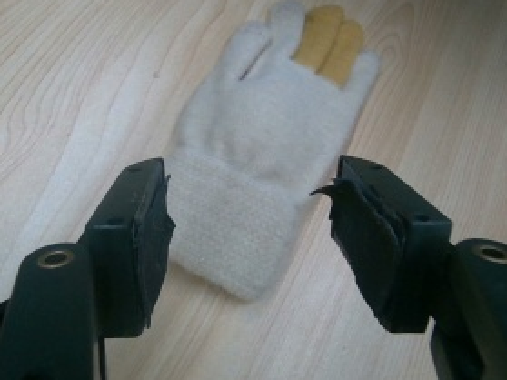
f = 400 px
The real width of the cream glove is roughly 8.2 cm.
